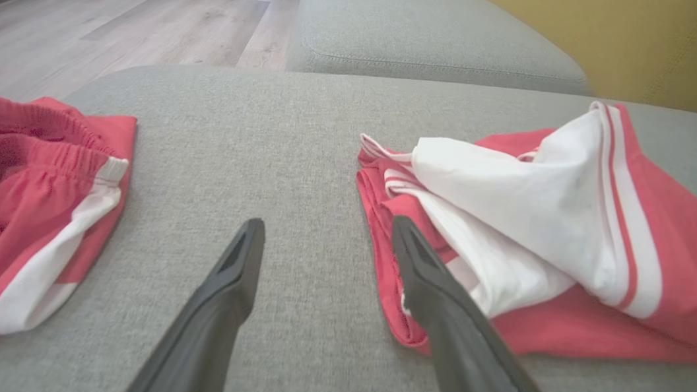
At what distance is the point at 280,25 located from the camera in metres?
1.708

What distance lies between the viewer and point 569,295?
0.535ft

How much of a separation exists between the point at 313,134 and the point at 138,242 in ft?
0.481

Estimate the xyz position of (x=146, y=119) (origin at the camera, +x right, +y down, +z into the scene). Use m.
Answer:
(-0.170, -0.064, 0.259)

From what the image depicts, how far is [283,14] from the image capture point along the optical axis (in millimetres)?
1870

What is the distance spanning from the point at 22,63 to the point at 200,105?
4.638 feet

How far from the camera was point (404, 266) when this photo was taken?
0.091 metres

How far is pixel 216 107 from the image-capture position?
0.281 meters

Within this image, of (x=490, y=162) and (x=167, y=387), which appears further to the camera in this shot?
(x=490, y=162)

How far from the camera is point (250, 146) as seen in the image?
0.780ft

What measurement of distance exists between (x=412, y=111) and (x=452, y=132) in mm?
47

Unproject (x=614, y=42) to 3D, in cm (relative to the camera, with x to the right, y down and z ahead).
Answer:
(49.4, -28.6, 61.2)

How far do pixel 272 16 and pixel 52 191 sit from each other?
1969 millimetres

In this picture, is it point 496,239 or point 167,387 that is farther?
point 496,239

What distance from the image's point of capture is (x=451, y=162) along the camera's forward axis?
159 mm

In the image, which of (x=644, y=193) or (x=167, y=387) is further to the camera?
(x=644, y=193)

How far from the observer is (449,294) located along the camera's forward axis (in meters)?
0.074
